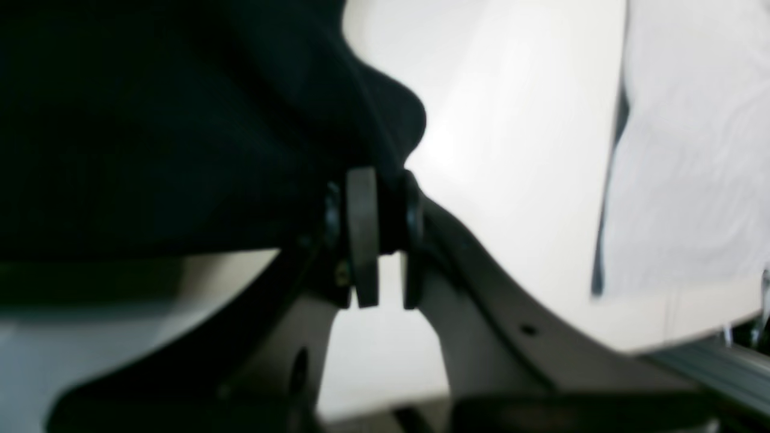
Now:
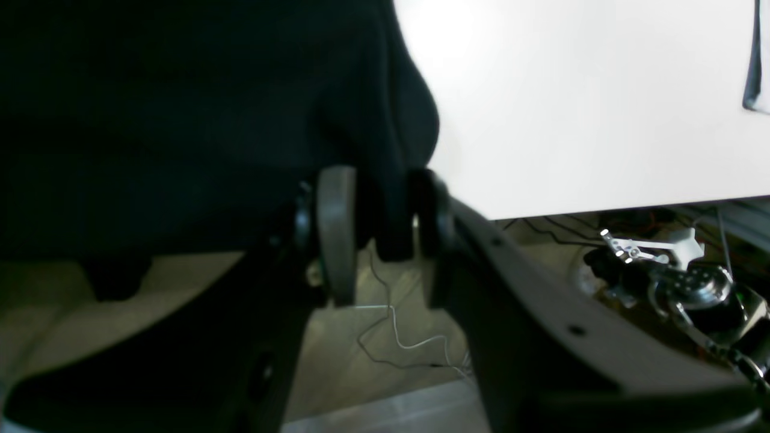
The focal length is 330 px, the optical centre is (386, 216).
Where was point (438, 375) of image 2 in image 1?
out of view
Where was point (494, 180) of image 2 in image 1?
[403, 376]
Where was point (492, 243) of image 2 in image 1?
on the gripper
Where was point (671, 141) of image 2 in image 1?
hidden
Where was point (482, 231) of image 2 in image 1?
on the gripper
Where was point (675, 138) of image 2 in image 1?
hidden
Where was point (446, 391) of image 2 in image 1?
out of view
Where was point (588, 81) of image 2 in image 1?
hidden
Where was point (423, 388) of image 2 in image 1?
out of view
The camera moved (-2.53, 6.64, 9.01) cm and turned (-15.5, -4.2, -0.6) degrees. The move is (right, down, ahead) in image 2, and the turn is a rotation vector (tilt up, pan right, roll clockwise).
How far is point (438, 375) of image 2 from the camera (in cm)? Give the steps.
In image 1: out of view, so can't triangulate
Depth: about 134.3 cm
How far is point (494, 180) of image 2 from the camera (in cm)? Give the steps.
In image 1: (403, 376)
Lens distortion: small
With the camera's turn undone = (403, 376) rotated by (15.5, 4.2, 0.6) degrees = (424, 277)
Parallax in y = 277 - 180 = 97 px
Pixels from centre = 277 - 216 = 61 px
Depth = (focal length * move down - pixels from centre * move ahead) / parallax = (330 * 6.64 - 61 * 9.01) / 97 = (2191.2 - 549.61) / 97 = 1641.59 / 97 = 16.9 cm
